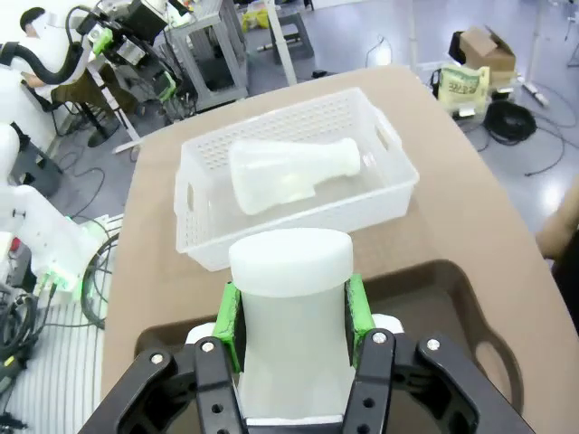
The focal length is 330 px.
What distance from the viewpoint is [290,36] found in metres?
2.56

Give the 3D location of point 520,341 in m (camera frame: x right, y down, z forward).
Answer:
(0.245, 0.123, 0.274)

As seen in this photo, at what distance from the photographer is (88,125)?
111.59 inches

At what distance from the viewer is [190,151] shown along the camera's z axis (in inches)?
18.89

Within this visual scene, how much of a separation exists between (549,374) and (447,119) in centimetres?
41.2

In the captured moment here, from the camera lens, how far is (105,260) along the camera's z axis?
0.66 metres

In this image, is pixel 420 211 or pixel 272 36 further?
pixel 272 36

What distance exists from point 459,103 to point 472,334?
1.64 meters

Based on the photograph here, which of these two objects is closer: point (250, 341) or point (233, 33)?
point (250, 341)

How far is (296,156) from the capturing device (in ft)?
1.32

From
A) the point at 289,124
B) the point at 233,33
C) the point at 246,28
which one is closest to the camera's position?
the point at 289,124

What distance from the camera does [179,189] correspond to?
42.1 centimetres

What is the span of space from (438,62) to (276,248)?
215.7 cm

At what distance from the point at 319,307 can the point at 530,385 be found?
295 mm

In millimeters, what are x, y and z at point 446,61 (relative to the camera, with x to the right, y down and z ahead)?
(1207, -1276, 2123)

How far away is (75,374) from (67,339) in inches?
3.57

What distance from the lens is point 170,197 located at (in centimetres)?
52.6

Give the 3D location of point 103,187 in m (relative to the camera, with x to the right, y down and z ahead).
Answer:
(-1.329, -0.272, 2.070)

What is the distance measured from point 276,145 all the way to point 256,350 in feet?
1.03

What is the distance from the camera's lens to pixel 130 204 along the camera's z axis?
1.784ft

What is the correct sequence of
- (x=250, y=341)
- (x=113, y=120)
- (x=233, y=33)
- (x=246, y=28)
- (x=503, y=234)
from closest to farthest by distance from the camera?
(x=250, y=341), (x=503, y=234), (x=233, y=33), (x=113, y=120), (x=246, y=28)

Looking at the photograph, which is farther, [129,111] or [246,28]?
[246,28]

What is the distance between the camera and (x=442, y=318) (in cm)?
31.4
